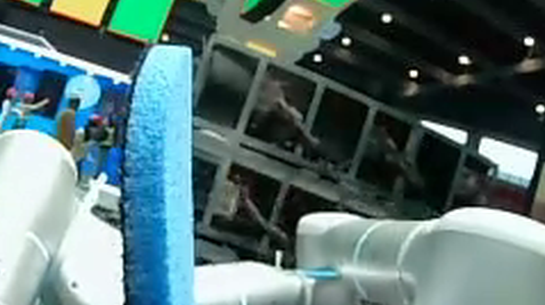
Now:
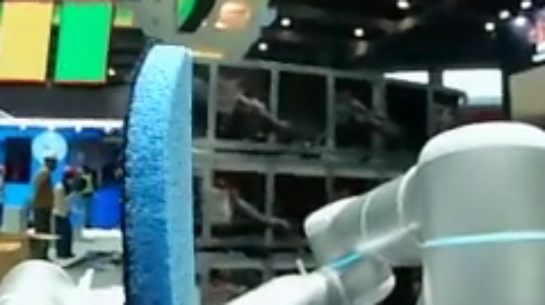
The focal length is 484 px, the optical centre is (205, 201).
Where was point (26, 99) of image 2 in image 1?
[75, 37]
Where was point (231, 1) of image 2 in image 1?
[300, 4]
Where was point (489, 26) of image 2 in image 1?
[539, 108]
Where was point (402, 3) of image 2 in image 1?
[463, 59]
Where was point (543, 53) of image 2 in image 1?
out of view
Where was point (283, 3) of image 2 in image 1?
[350, 22]
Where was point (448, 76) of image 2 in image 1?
[485, 143]
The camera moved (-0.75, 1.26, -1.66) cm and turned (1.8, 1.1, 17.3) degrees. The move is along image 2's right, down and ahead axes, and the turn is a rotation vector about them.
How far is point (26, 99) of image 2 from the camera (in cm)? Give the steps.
Match in image 1: (75, 37)
Lens distortion: too large to triangulate
Depth by eye ≈ 639.8 cm
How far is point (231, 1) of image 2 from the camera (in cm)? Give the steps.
Match in image 1: (300, 4)
Lens distortion: too large to triangulate
Depth by eye ≈ 633.1 cm
